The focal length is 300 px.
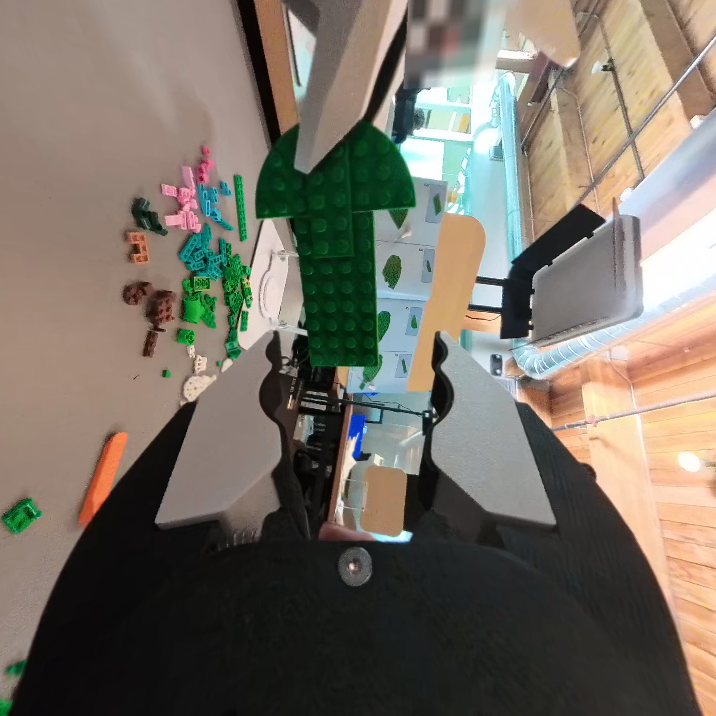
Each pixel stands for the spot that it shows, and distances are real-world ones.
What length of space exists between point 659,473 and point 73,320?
11.951ft

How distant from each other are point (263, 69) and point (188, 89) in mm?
203

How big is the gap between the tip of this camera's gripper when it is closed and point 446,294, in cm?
43.8

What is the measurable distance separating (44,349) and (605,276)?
0.799 metres

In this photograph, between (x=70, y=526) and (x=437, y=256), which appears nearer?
(x=70, y=526)

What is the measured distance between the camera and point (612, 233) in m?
0.582

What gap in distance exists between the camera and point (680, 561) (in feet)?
7.366

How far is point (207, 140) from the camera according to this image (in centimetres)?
31.9

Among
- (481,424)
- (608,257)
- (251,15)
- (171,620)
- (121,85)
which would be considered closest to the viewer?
(171,620)

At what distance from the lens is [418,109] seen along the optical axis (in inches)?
152.73

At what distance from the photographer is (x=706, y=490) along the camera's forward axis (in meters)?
2.142

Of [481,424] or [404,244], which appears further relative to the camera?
[404,244]

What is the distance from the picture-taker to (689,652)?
2.105m

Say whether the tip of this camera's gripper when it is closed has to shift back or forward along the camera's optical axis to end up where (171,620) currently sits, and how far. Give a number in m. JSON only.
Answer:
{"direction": "back", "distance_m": 0.109}

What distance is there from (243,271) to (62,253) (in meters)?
0.255

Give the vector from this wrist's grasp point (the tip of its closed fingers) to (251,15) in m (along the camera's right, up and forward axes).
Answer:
(-0.130, 0.407, 0.216)

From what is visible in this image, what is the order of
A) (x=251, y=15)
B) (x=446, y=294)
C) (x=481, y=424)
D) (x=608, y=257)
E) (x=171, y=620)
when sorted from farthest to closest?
(x=608, y=257)
(x=446, y=294)
(x=251, y=15)
(x=481, y=424)
(x=171, y=620)

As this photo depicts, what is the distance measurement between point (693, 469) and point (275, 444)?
3.142m

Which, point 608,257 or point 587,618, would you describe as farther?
point 608,257

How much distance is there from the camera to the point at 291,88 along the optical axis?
0.404 meters

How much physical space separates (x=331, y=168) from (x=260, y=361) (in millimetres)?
73

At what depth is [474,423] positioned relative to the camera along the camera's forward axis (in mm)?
83

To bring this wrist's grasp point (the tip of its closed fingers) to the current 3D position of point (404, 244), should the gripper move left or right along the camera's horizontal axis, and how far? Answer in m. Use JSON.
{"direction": "right", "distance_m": 0.076}

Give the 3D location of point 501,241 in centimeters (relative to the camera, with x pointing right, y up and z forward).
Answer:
(227.7, 184.6, 475.8)

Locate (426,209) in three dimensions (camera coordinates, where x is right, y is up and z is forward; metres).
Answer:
(0.109, 0.236, 0.477)

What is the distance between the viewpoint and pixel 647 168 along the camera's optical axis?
304.7 cm

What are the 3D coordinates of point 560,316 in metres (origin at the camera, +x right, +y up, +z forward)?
(0.466, 0.095, 0.693)
